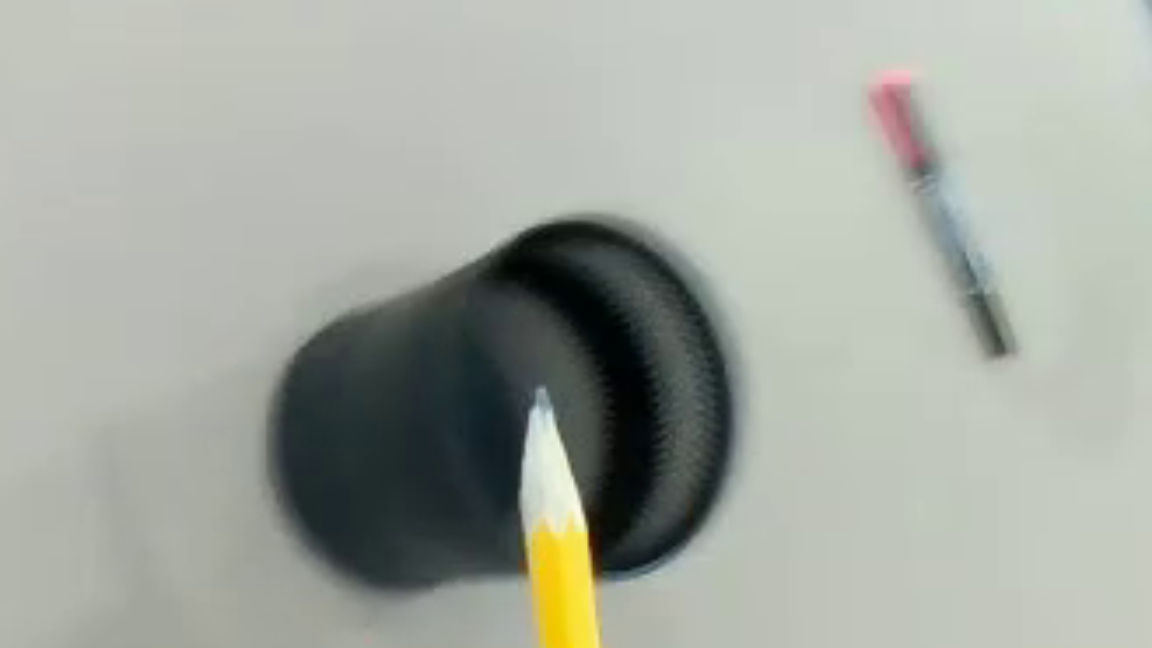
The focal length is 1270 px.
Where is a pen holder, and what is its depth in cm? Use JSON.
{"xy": [400, 415], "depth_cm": 28.2}
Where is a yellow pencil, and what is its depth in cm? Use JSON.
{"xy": [561, 583], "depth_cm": 14.1}
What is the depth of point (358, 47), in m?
0.36
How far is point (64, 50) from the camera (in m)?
0.31
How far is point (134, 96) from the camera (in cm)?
32.2
